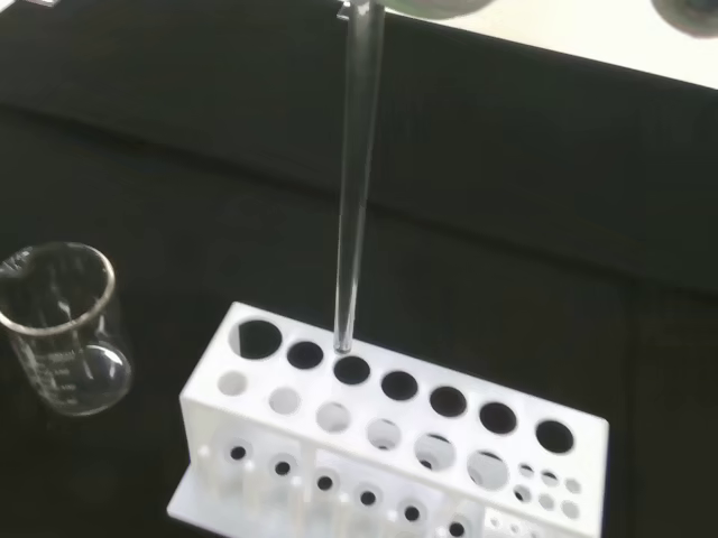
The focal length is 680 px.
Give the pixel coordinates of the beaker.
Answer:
(62, 330)

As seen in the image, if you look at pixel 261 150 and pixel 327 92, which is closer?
pixel 261 150

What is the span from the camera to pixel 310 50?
30.49 inches

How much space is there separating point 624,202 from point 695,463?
269 mm

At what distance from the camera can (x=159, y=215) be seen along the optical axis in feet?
1.907

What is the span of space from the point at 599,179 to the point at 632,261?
10.9cm

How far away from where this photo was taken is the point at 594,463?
1.246 feet

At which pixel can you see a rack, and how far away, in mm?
(393, 443), 376 mm

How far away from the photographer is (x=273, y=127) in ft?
2.218

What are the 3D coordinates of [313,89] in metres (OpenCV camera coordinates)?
(-0.052, -0.192, 0.726)

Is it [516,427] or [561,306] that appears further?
[561,306]

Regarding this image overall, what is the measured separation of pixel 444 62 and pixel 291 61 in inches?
6.95

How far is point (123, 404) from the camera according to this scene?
1.521ft

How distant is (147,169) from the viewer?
61.7 centimetres

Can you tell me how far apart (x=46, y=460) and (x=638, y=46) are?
779mm

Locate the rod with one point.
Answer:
(357, 181)

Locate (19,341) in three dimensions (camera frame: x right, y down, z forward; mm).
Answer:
(-195, 41, 393)

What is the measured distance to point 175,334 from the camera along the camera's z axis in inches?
19.85

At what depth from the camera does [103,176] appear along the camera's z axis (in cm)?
60.4

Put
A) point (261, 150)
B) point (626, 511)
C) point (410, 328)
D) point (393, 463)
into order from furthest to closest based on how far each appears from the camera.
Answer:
1. point (261, 150)
2. point (410, 328)
3. point (626, 511)
4. point (393, 463)
